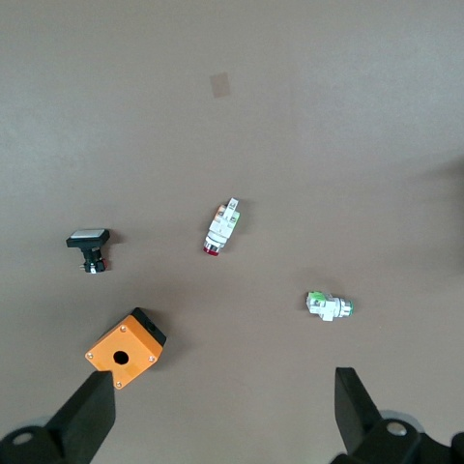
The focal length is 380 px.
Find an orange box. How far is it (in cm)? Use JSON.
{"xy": [130, 348], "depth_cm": 51.4}
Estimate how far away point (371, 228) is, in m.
0.544
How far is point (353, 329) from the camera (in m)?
0.578
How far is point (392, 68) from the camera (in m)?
0.497
